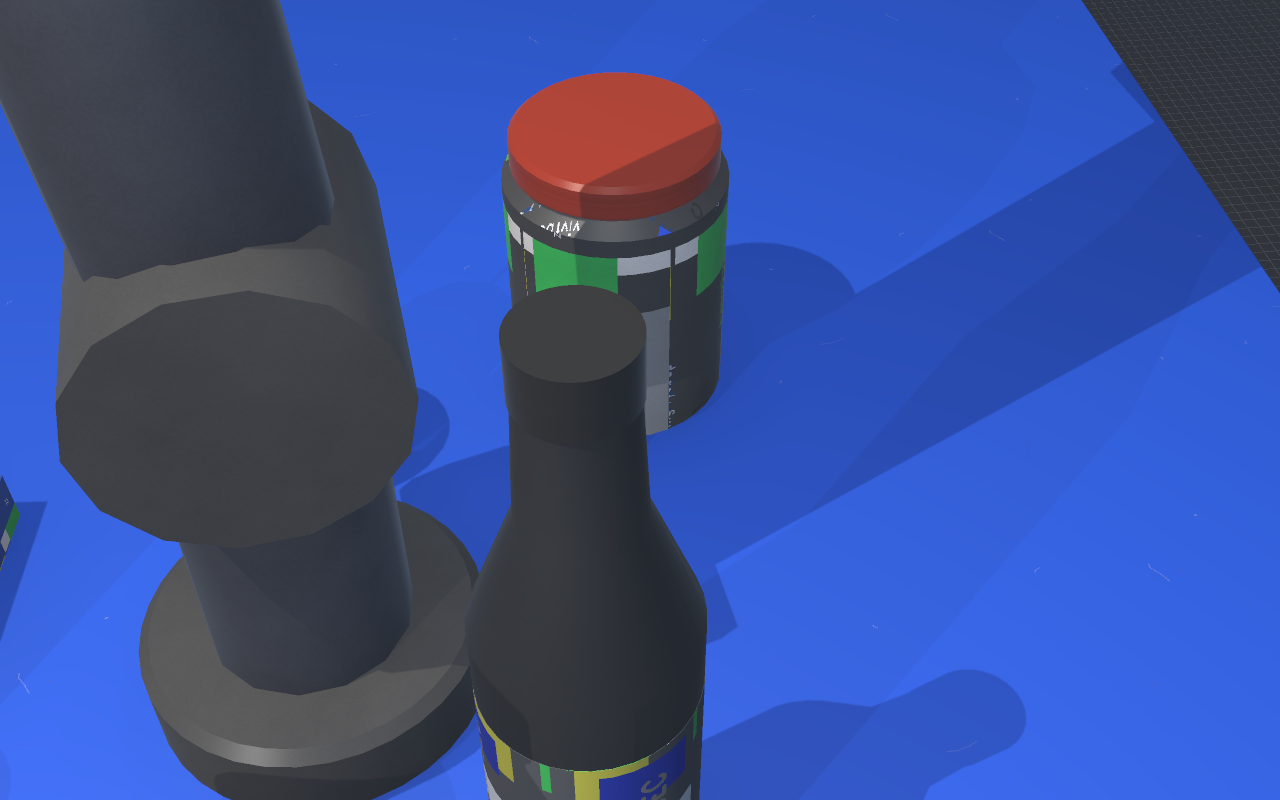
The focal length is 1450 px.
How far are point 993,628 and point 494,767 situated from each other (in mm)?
224

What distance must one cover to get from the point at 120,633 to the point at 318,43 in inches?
16.19

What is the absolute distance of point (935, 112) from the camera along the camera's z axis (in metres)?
0.768

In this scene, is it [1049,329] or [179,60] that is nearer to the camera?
[179,60]

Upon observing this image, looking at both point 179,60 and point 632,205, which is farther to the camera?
point 632,205

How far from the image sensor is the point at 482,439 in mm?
596

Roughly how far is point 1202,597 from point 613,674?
294 mm

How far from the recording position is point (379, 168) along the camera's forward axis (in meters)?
0.733

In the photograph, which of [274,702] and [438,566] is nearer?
[274,702]

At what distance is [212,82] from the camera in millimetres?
318

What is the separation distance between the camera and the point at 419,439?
0.596m

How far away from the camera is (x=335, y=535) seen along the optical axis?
1.390 ft

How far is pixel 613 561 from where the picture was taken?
1.057 feet

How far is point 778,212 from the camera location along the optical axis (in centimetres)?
70.6

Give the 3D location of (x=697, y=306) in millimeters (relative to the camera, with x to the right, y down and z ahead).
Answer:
(22, -36, 557)

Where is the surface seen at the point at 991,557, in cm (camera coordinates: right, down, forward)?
(13.3, 6.0, 55.0)

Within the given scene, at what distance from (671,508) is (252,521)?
0.216 metres
